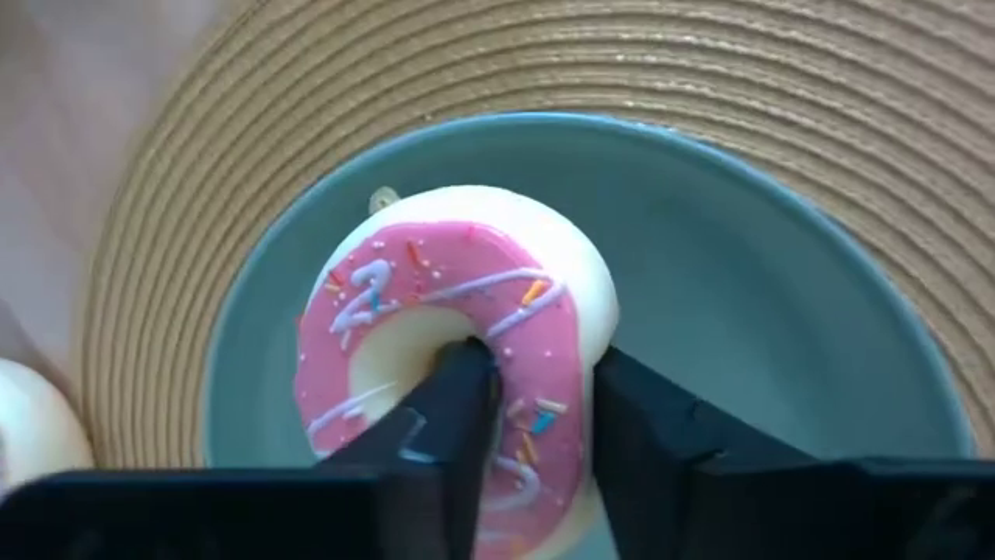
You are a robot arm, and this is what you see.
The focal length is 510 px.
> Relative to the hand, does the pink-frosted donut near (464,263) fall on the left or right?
Left.
